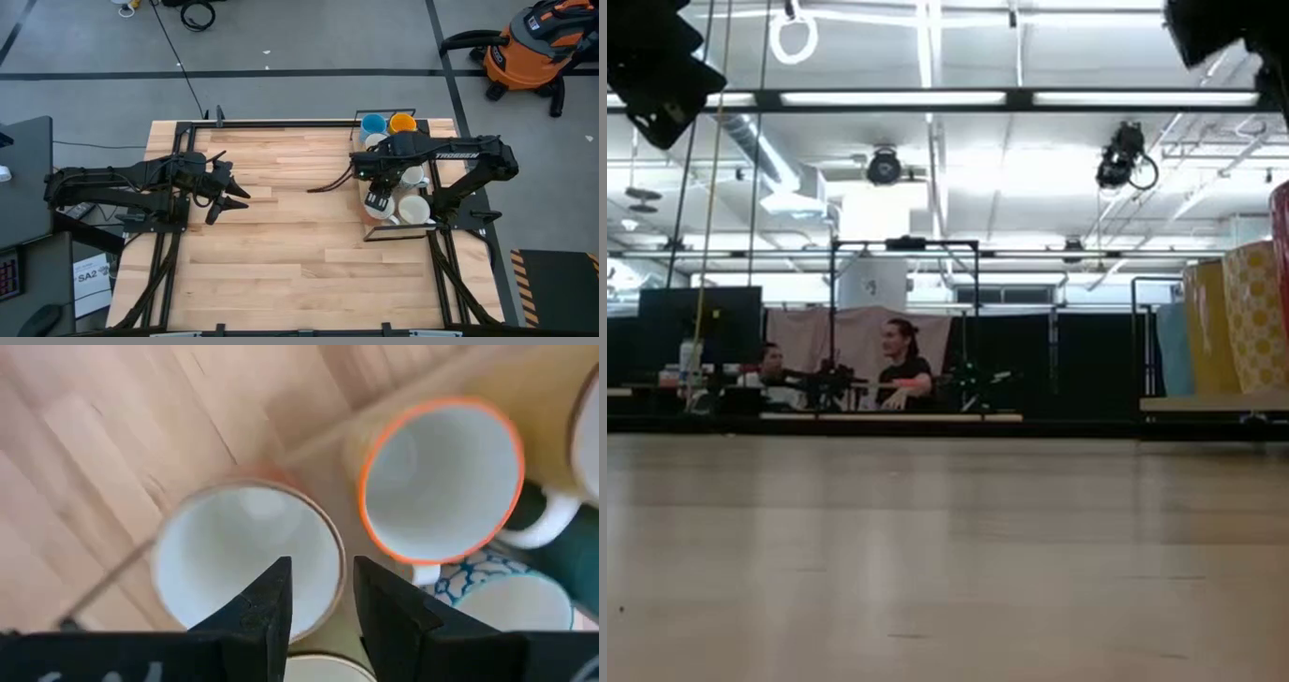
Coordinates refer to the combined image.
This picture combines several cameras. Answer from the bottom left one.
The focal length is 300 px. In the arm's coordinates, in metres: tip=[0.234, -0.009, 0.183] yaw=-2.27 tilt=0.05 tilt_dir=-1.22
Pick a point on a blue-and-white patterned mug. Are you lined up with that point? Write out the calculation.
Blue-and-white patterned mug: at (511, 597)
Going straight down, the gripper lands at: (306, 482)
Gap right in the image: about 0.117 m
Gap up in the image: about -0.049 m
Image right, in the arm's axes = (cos(yaw), sin(yaw)) = (cos(-2.27), sin(-2.27)) = (-0.644, -0.765)
Image up, in the arm's axes = (-sin(yaw), cos(yaw)) = (0.765, -0.644)
Move = gap right * image right + gap up * image up = 0.117 * (-0.644, -0.765) + (-0.049) * (0.765, -0.644) = (-0.113, -0.058) m
Target = tip + move = (0.234, -0.009) + (-0.113, -0.058) = (0.121, -0.067) m
Distance to move = sqrt((-0.113)^2 + (-0.058)^2) = 0.127 m
Lined up (within 0.02 m)? 0.127 >= 0.02, so no
